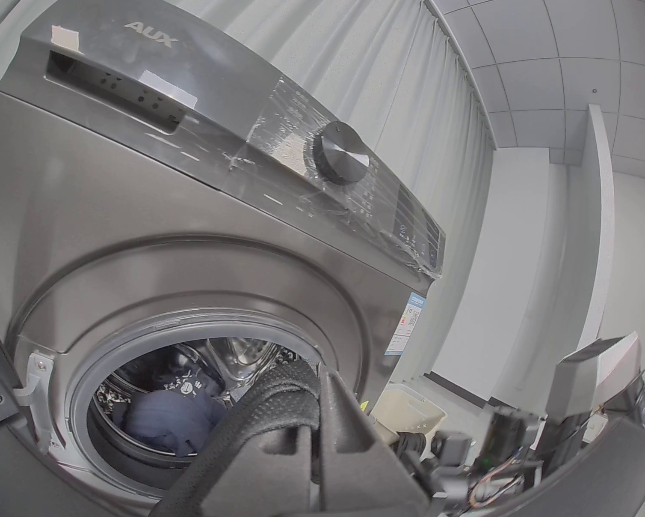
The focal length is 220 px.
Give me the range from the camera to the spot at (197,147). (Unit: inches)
Roughly 5.0 in.
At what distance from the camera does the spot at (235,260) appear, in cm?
17.6 cm or so.
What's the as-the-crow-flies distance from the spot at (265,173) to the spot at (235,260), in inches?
That's roughly 3.0 in.
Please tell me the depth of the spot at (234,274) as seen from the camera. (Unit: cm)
I'd say 17.9 cm.
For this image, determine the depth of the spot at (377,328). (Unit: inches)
I'd estimate 11.9 in.
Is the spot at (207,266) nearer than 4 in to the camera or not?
Nope
